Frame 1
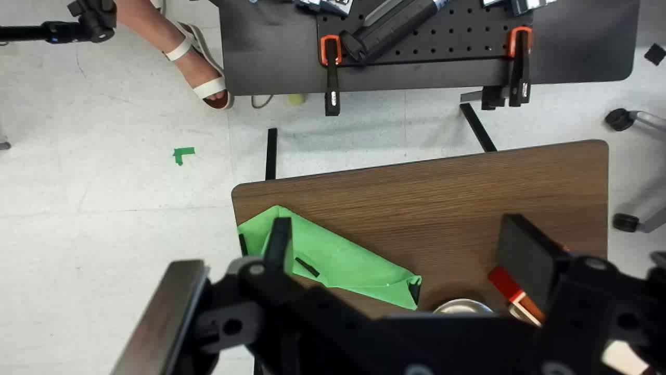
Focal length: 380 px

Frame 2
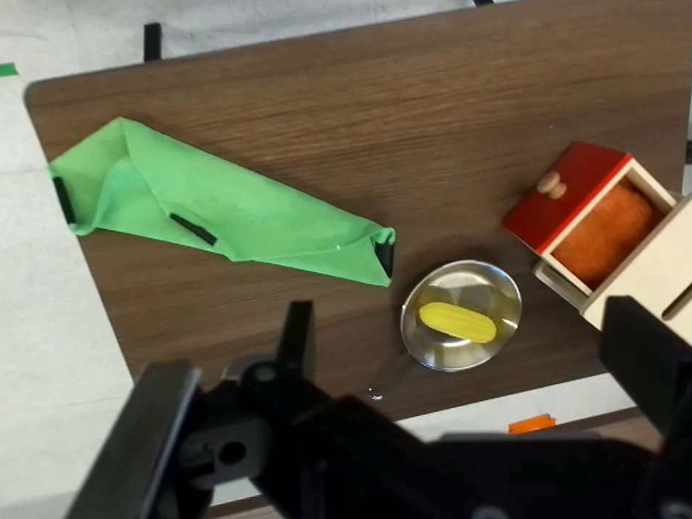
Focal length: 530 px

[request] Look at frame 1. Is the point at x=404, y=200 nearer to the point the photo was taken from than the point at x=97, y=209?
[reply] Yes
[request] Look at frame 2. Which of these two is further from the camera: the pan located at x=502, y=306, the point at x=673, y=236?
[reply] The pan located at x=502, y=306
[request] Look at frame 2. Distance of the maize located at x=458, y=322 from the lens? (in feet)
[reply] 2.0 feet
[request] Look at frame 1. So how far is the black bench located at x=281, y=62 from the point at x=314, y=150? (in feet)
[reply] 2.8 feet
